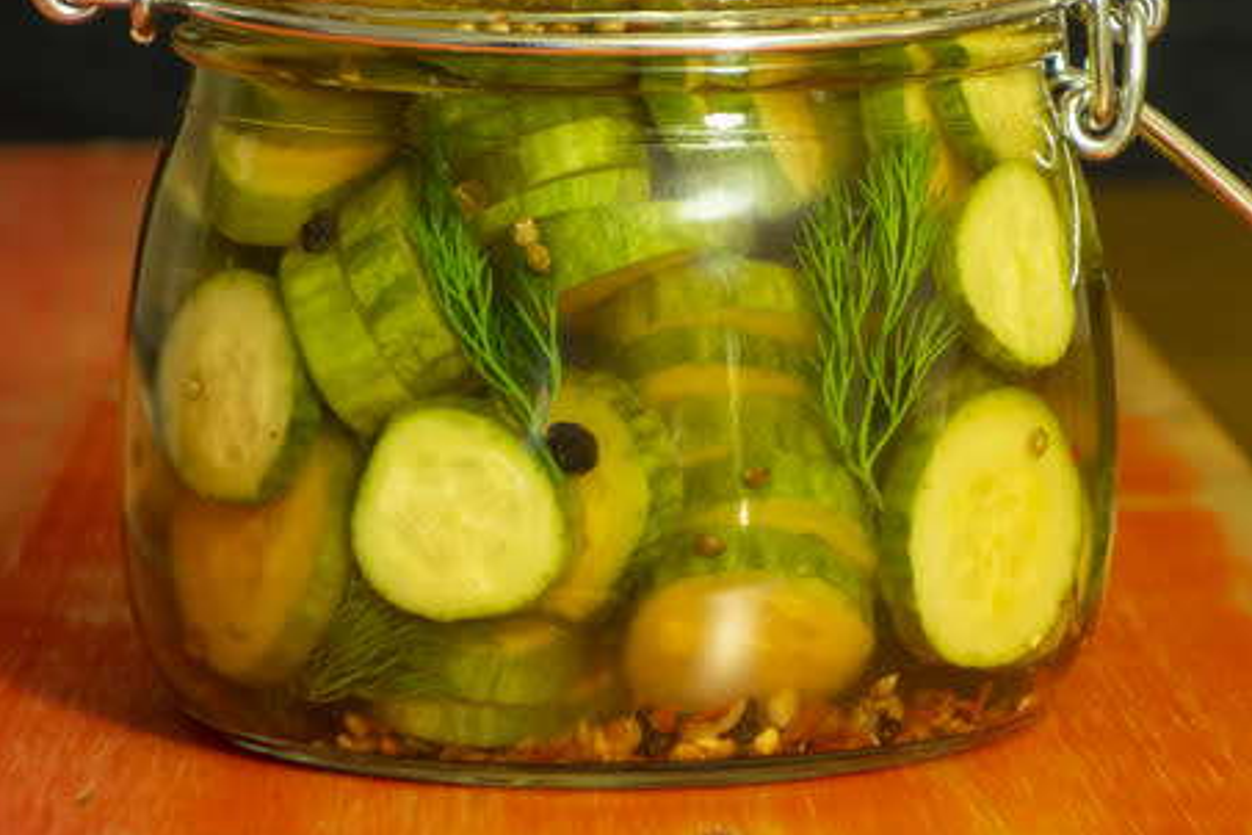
Query: How much distance separates the camera from the metal clasp at (1131,34)? Round it. Use a full sentence.
Result: From the lens, the metal clasp at (1131,34) is about 0.50 m away.
Query: How long would a straight line from the dill sprig at (877,297) to the glass jar at (620,258) be? Round it. Use a full sentence.
Result: The segment joining the dill sprig at (877,297) and the glass jar at (620,258) has a length of 0.03 m.
Query: Estimate the distance from the camera to the sliced cucumber at (982,532). Round it. Use a full sentence.
Result: From the lens, the sliced cucumber at (982,532) is about 0.48 m away.
Query: What distance separates the sliced cucumber at (982,532) from the metal clasp at (1131,34)? Round it. Use a full sentence.
Result: The real-world distance between the sliced cucumber at (982,532) and the metal clasp at (1131,34) is approximately 0.07 m.
